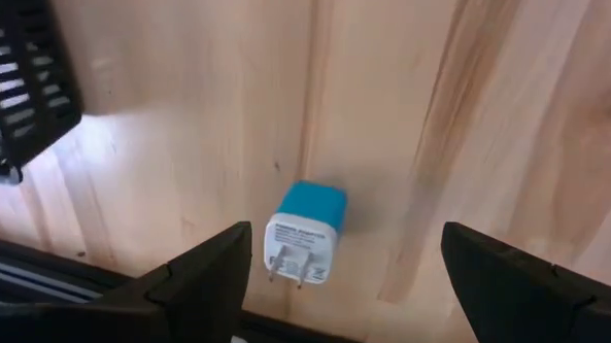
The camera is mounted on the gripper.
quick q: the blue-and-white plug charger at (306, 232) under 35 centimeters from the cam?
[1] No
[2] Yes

[2] Yes

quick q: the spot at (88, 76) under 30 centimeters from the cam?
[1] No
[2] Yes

[2] Yes

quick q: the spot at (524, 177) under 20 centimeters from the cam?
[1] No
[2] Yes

[2] Yes

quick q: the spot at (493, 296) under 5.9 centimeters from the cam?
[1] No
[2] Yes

[1] No

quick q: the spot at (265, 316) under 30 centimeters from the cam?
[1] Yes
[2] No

[1] Yes

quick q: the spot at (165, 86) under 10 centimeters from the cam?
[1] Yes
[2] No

[2] No

